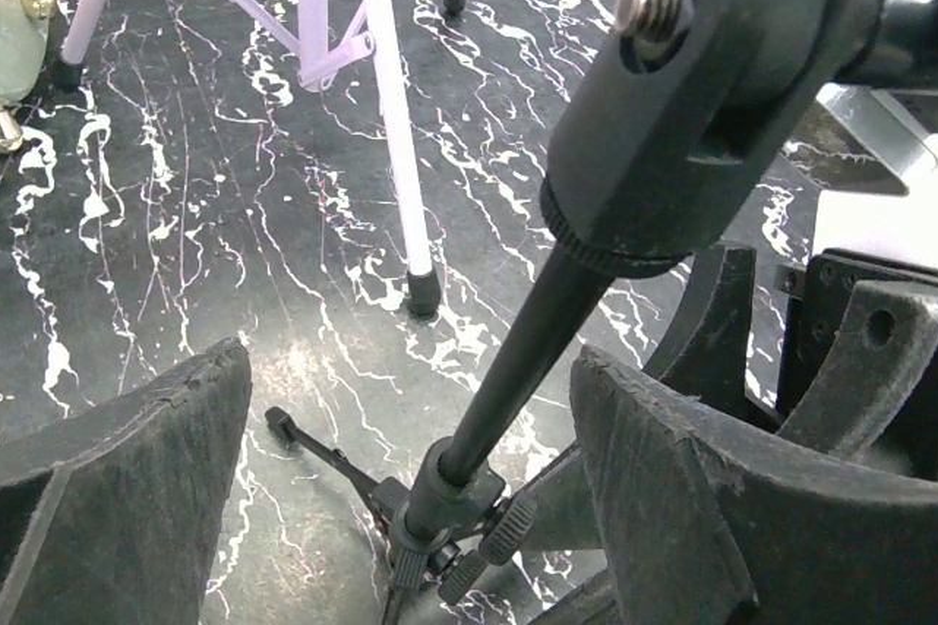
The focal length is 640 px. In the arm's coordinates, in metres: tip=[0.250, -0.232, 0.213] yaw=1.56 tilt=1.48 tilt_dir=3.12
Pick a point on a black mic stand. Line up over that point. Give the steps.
Black mic stand: pixel (511, 362)
Where the gripper would land: (363, 541)
Gap right in the image ≈ 0.015 m
Gap up in the image ≈ -0.017 m, ignoring height (the point only appears above the landing spot because of the viewpoint)
Image right, in the arm's axes = (cos(yaw), sin(yaw)) = (cos(1.56), sin(1.56)) = (0.011, 1.000)
Image up, in the arm's axes = (-sin(yaw), cos(yaw)) = (-1.000, 0.011)
Move = gap right · image right + gap up · image up = 0.015 · (0.011, 1.000) + (-0.017) · (-1.000, 0.011) = (0.017, 0.015) m
Goal = tip + move = (0.250, -0.232) + (0.017, 0.015) = (0.267, -0.217) m
Length of the move = √(0.017² + 0.015²) = 0.023 m
Lined up already (within 0.02 m)? 0.023 ≥ 0.02, so no
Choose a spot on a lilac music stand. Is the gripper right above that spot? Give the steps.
Lilac music stand: pixel (394, 113)
Where the gripper would land: (363, 541)
Gap right in the image ≈ 0.000 m
Gap up in the image ≈ 0.186 m
Image right, in the arm's axes = (cos(yaw), sin(yaw)) = (cos(1.56), sin(1.56)) = (0.011, 1.000)
Image up, in the arm's axes = (-sin(yaw), cos(yaw)) = (-1.000, 0.011)
Move = gap right · image right + gap up · image up = 0.000 · (0.011, 1.000) + 0.186 · (-1.000, 0.011) = (-0.186, 0.002) m
Goal = tip + move = (0.250, -0.232) + (-0.186, 0.002) = (0.064, -0.230) m
Length of the move = √((-0.186)² + 0.002²) = 0.186 m
Lined up (within 0.02 m)? 0.186 ≥ 0.02, so no
